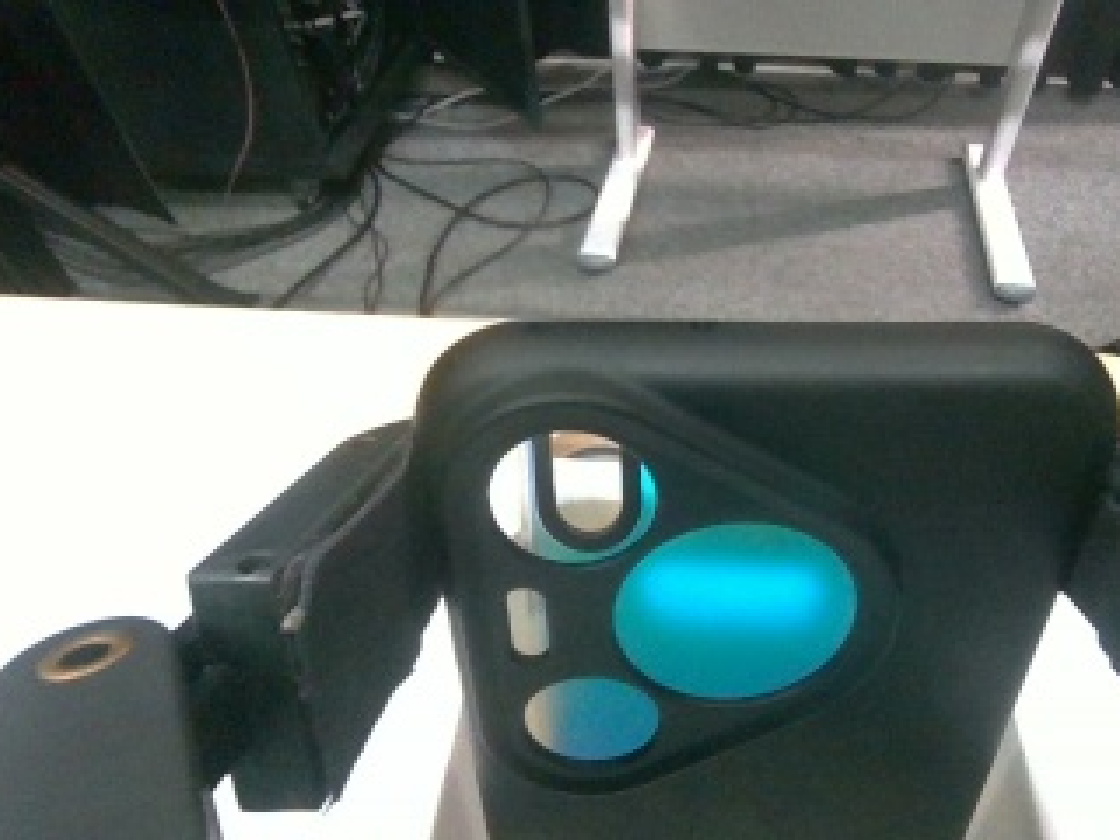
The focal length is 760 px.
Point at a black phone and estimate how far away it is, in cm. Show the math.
Position in the image: (775, 579)
Edge pixels: (442, 579), (1062, 579)
Size in pixels = 1062 - 442 = 620 px
Physical size ≈ 7.2 cm
Depth = focal length × physical size / size in pixels = 760 × 7.2 / 620 = 8.8 cm
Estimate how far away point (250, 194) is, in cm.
148.4
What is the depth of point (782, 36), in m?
1.439
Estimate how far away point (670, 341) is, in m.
0.081
